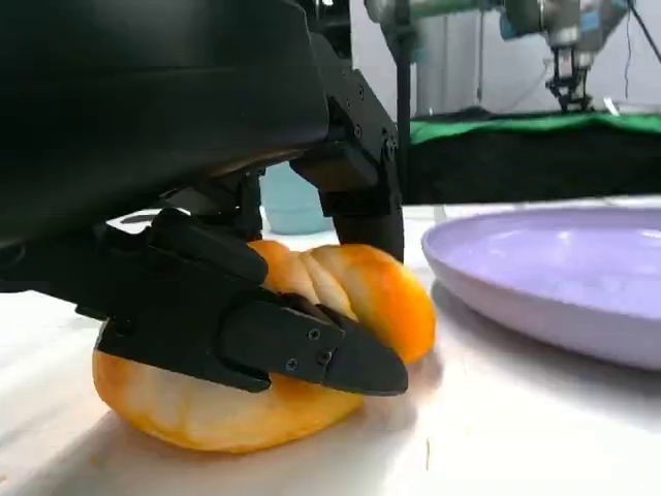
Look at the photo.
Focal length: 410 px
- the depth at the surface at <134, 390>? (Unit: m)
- 0.106 m.
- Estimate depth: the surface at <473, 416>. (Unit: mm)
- 115 mm.
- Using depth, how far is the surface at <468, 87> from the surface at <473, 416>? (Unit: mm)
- 1663 mm.
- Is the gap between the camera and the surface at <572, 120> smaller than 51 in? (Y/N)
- Y.
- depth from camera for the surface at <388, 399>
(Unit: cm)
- 12.6 cm.
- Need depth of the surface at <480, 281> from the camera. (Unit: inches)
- 6.0 in.
